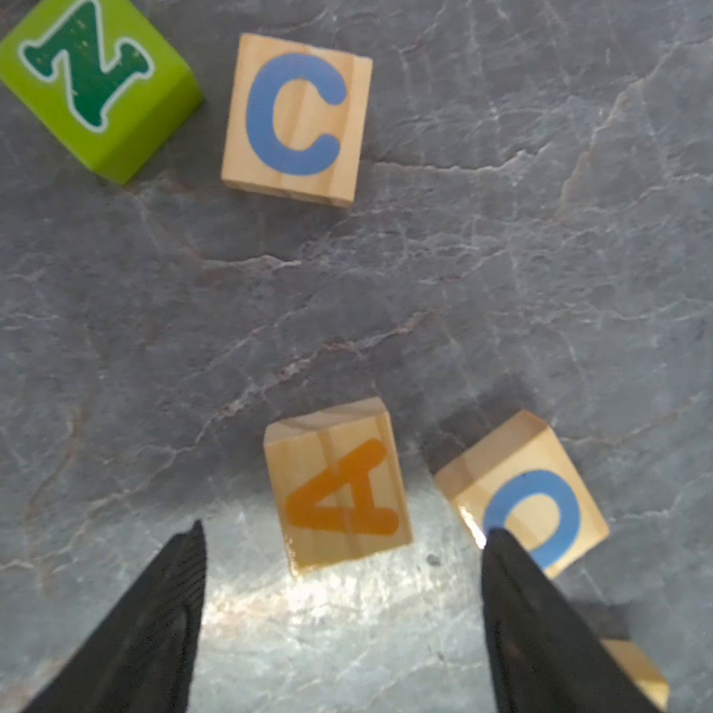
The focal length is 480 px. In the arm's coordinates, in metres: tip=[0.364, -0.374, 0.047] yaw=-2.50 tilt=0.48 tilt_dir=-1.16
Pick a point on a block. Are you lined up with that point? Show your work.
Block: at (336, 480)
Spot straight below the gripper: (321, 526)
Gap right in the picture ≈ 0.003 m
Gap up in the picture ≈ 0.010 m
Picture right, in the arm's axes = (cos(yaw), sin(yaw)) = (cos(-2.50), sin(-2.50)) = (-0.801, -0.598)
Picture up, in the arm's axes = (-sin(yaw), cos(yaw)) = (0.598, -0.801)
Move = gap right × picture right + gap up × picture up = 0.003 × (-0.801, -0.598) + 0.010 × (0.598, -0.801) = (0.004, -0.010) m
Goal = tip + move = (0.364, -0.374) + (0.004, -0.010) = (0.368, -0.384) m
Distance to move = √(0.004² + (-0.010)²) = 0.011 m
Lined up (within 0.02 m)? 0.011 < 0.02, so yes
